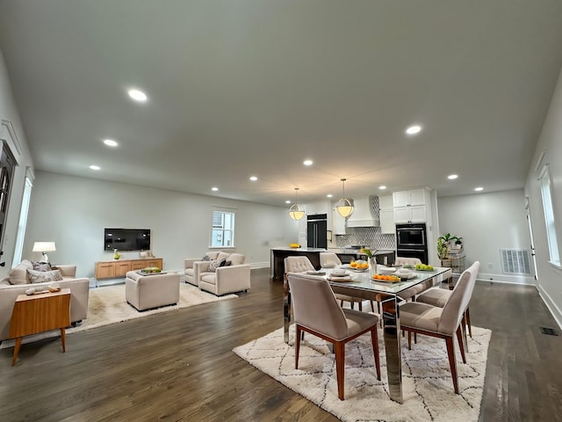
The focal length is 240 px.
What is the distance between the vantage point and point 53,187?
5586 millimetres

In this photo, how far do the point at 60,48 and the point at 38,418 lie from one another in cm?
269

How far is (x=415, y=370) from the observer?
2.19 m

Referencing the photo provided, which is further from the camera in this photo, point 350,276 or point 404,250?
point 404,250

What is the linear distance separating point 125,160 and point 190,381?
411 centimetres

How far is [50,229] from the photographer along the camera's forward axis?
550 centimetres

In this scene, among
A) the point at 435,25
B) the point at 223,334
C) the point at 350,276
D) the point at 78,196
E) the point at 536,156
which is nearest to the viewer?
the point at 435,25

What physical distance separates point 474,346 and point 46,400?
158 inches

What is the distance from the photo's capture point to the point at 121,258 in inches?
250

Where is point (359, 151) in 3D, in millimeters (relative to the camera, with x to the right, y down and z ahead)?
(1291, -974, 3926)

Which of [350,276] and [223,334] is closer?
[350,276]

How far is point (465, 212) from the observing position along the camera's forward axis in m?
7.51

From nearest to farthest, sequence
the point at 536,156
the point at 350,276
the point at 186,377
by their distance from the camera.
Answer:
the point at 186,377 < the point at 350,276 < the point at 536,156

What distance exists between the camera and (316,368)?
2225 mm

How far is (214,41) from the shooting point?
70.4 inches

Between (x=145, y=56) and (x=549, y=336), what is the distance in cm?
530

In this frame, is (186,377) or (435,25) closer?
(435,25)

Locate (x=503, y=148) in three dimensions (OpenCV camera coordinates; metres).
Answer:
(3.52, -0.99, 3.78)

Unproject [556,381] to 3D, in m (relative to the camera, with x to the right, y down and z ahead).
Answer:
(2.31, 1.43, 2.01)

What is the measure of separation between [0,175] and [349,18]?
13.2 ft

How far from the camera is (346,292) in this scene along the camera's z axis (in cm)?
213

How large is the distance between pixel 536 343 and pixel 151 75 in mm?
4968

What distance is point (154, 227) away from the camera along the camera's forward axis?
7121mm
